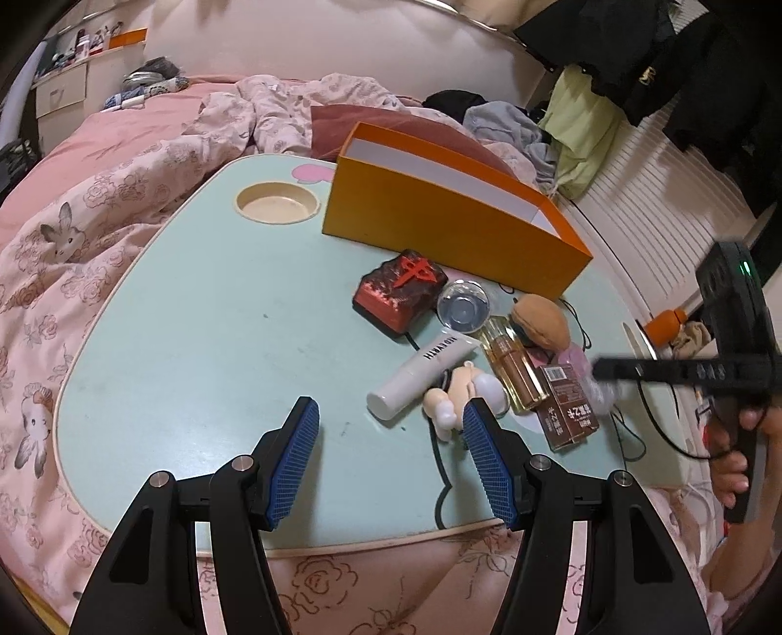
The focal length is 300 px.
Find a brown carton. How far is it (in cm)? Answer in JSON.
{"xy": [566, 405], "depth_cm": 16.5}
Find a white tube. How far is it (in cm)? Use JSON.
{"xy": [419, 370], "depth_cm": 15.1}
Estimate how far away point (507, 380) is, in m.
0.180
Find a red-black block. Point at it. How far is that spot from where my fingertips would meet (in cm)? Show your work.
Where the fingertips would meet: pixel (388, 405), depth: about 13.1 cm
Red-black block: pixel (399, 288), depth: about 17.2 cm
Ahead = object depth - fingertip depth = 17.2 - 13.1 = 4.1 cm
Right of the fingertips: about 0.6 cm
Down from the fingertips: about -5.7 cm
Straight-line distance = sqrt(ahead^2 + right^2 + down^2) = sqrt(4.1^2 + 0.6^2 + (-5.7)^2) = 7.0 cm
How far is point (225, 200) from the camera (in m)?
0.217
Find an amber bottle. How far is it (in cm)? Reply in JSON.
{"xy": [513, 362], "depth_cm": 18.2}
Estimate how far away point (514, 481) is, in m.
0.069
